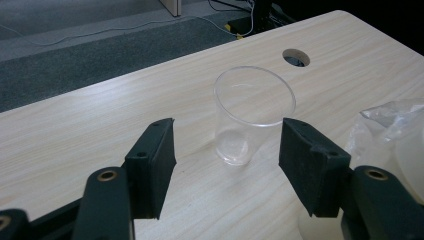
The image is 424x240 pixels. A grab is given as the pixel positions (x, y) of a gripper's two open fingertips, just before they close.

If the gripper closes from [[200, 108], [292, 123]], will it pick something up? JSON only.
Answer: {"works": true}

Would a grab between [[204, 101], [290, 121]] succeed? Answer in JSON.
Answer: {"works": true}

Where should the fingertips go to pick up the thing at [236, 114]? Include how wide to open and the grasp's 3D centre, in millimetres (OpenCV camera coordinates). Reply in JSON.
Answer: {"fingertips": [[203, 97], [292, 130]], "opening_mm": 90, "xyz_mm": [34, -6, 209]}

